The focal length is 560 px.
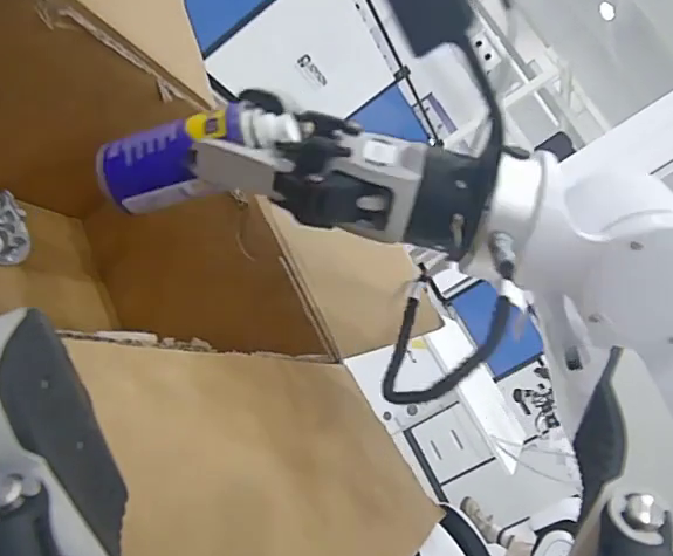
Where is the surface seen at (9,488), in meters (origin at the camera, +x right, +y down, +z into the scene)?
(-0.046, 0.030, 0.075)

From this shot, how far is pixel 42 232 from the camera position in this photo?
1.447 ft

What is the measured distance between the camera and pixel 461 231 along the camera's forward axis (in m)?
0.306

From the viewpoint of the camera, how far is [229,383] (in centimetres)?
23.0

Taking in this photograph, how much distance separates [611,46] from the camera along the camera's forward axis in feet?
19.003

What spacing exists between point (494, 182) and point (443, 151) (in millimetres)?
37

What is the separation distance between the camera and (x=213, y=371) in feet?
0.736

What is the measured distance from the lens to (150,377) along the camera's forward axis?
0.187 m

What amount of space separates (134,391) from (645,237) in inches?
9.62

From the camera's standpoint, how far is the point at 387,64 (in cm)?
405.5

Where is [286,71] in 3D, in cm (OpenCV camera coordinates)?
(-32.3, -133.0, 371.6)

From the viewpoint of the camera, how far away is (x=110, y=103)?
40.1 cm

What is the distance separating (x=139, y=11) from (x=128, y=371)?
32.3 cm

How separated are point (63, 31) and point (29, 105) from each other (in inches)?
2.36

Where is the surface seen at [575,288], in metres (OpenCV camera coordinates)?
(0.128, 0.006, 0.301)

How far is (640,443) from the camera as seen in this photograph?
0.095m

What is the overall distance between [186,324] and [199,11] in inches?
118.47
